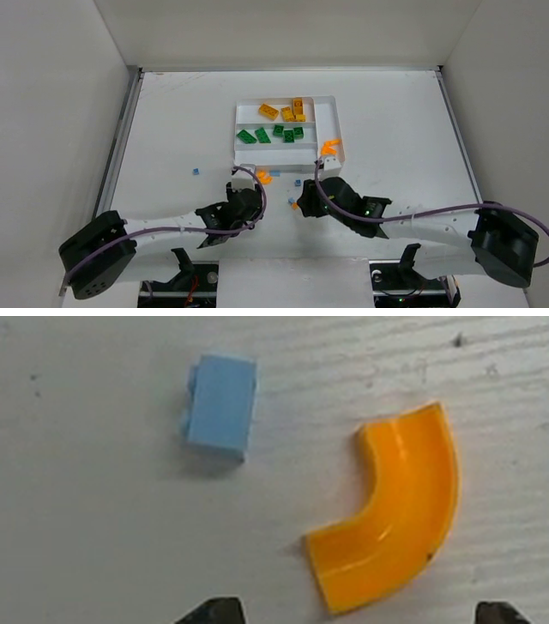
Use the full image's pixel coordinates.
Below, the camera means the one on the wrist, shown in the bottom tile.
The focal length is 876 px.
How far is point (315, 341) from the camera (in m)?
0.17
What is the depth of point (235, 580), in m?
0.17
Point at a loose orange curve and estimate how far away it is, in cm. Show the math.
Pixel: (387, 508)
Edges: (334, 614), (440, 410)
Span in the image = sqrt((440 - 334)^2 + (614 - 410)^2) = 230 px
Actual span: about 4.4 cm
Depth = focal length * actual span / span in the image = 876 * 4.4 / 230 = 16.8 cm
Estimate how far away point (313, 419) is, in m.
0.17
